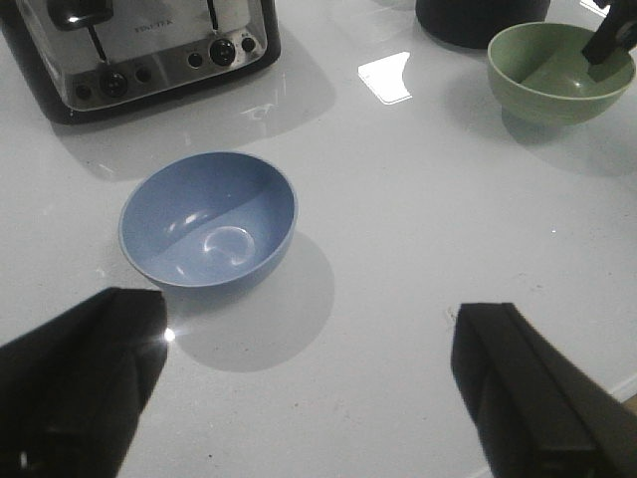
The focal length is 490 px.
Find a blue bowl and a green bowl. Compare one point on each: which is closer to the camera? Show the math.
Blue bowl: pixel (209, 223), depth ≈ 42.8 cm
Green bowl: pixel (542, 80), depth ≈ 54.0 cm
Depths: 42.8 < 54.0
Closer to the camera: blue bowl
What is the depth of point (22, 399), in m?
0.07
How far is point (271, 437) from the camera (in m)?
0.32
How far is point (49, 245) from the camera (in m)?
0.43
